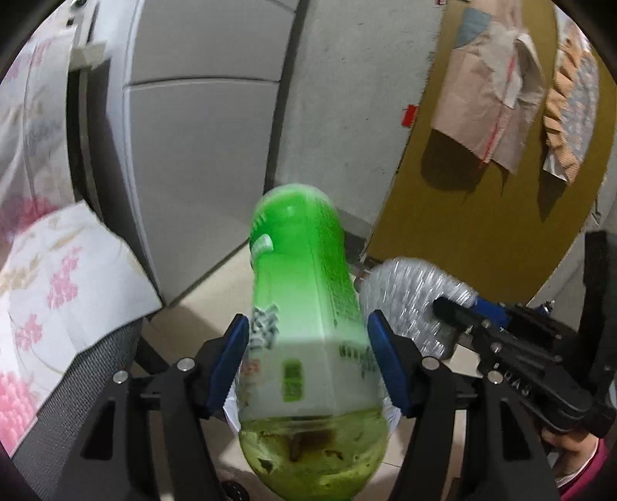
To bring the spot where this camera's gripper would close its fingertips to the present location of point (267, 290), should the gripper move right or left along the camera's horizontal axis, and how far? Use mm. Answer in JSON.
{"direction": "left", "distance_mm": 18}

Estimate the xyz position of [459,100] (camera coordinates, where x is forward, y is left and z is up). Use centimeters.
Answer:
(37.5, -35.5, 37.4)

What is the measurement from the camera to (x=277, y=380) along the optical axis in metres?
0.077

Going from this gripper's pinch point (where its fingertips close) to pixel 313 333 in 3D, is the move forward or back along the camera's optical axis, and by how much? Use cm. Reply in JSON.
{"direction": "back", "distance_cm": 4.2}

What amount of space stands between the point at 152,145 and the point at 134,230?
21.4 cm

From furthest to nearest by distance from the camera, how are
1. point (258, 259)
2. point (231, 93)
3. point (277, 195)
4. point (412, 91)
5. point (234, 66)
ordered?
point (412, 91), point (231, 93), point (234, 66), point (277, 195), point (258, 259)

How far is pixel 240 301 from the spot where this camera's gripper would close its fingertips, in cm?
63.4

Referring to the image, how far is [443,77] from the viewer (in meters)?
0.408

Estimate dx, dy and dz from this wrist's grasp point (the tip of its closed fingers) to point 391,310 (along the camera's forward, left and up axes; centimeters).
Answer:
(6.0, -7.2, -0.8)

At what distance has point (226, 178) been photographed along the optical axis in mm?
628

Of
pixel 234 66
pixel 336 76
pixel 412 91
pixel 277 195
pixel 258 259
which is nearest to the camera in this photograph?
pixel 258 259

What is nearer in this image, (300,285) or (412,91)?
(300,285)

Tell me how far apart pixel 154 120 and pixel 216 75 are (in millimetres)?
185

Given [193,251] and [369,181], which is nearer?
[193,251]

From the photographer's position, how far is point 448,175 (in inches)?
22.61

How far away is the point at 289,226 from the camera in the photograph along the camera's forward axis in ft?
0.423

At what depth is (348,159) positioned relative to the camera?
2.465 feet

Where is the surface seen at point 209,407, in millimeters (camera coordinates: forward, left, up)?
(61, 32, -48)

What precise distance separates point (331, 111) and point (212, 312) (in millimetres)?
748

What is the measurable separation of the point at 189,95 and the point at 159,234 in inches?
12.94

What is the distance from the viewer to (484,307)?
0.495ft

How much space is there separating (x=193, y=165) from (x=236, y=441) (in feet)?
2.152

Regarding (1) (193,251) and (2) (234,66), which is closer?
(2) (234,66)

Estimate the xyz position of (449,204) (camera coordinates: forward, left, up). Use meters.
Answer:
(0.622, -0.431, 0.170)

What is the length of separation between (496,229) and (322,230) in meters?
0.754

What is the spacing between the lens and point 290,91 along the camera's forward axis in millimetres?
685

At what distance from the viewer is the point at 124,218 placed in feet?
1.459
